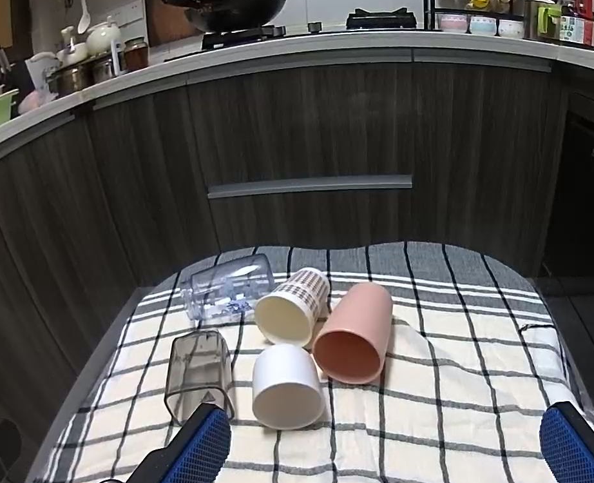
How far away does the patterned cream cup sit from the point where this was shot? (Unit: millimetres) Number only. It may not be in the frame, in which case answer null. 434
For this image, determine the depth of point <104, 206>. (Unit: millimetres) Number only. 1225
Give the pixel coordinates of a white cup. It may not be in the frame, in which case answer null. <286, 385>
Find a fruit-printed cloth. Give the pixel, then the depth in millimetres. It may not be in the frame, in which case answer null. null
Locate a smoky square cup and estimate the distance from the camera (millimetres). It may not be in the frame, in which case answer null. <199, 370>, 405 mm
